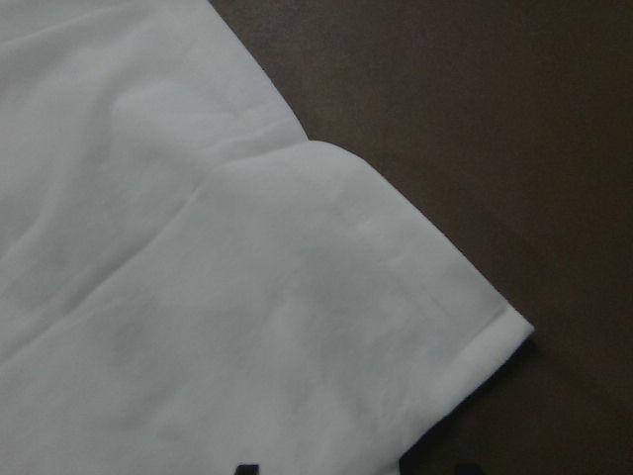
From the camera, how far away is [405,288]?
0.17 meters

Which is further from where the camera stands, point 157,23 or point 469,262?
point 157,23

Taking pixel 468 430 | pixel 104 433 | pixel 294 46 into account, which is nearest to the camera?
pixel 468 430

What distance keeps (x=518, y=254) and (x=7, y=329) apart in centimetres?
21.5

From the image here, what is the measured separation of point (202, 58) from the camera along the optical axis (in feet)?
0.69

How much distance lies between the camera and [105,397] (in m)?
0.18

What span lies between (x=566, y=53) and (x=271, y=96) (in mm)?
121

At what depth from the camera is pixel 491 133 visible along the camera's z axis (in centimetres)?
17.9

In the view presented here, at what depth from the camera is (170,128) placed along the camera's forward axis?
205 mm

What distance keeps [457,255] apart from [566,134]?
6.3cm

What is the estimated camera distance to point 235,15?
0.22 m

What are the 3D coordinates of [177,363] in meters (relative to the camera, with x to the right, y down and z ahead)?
(-0.056, 0.051, 0.183)

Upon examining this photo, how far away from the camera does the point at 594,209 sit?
6.53 inches

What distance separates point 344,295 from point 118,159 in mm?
120

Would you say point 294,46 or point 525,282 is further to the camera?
point 294,46

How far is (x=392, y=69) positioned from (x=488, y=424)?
14.3 centimetres

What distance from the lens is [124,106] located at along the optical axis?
213 mm

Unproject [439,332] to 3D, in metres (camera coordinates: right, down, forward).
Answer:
(0.044, 0.035, 0.165)

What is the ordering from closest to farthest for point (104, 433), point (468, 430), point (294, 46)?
1. point (468, 430)
2. point (104, 433)
3. point (294, 46)

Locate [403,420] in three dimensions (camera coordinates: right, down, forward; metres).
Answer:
(0.030, 0.064, 0.160)

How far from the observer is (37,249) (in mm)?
206

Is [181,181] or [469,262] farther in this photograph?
[181,181]

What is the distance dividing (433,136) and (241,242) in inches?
3.51
